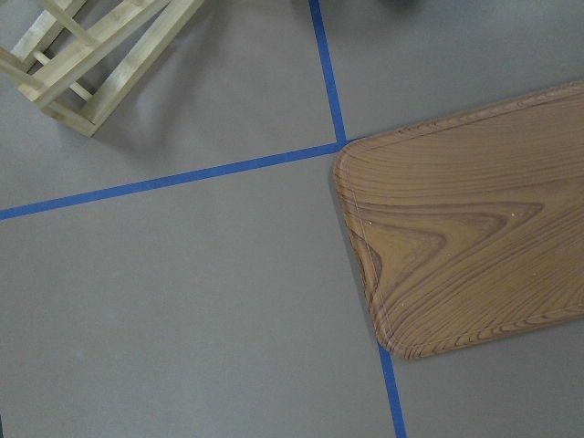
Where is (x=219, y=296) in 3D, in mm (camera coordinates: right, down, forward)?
(-73, 74, 423)

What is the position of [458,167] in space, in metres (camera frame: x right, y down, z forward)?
(0.157, -0.051, 0.402)

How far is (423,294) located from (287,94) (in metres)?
0.237

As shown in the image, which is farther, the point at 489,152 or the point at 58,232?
the point at 58,232

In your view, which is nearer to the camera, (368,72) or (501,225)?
(501,225)

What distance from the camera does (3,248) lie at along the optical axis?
1.446 ft

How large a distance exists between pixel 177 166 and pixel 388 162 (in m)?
0.211

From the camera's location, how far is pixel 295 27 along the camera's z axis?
0.433 metres

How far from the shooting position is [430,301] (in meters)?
0.397

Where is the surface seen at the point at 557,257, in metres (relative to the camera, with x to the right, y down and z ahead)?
(0.245, 0.034, 0.391)

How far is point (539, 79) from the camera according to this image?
1.355 ft

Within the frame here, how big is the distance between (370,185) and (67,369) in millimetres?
355

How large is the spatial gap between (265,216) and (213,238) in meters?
0.057

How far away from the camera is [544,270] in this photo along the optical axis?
391 millimetres

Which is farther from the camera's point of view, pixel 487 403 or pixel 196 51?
pixel 196 51

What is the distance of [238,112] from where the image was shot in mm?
432

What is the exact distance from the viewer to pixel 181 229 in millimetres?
430

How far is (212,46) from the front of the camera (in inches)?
17.24

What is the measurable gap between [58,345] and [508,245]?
1.484 ft

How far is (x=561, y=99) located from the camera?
399mm

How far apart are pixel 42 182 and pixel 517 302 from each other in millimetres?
485
